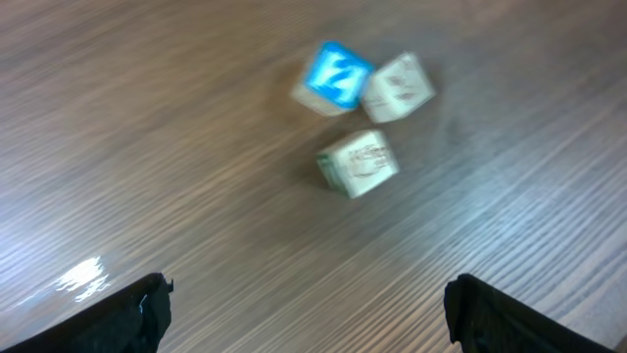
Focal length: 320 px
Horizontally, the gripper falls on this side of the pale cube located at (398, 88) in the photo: left
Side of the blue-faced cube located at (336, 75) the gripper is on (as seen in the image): left
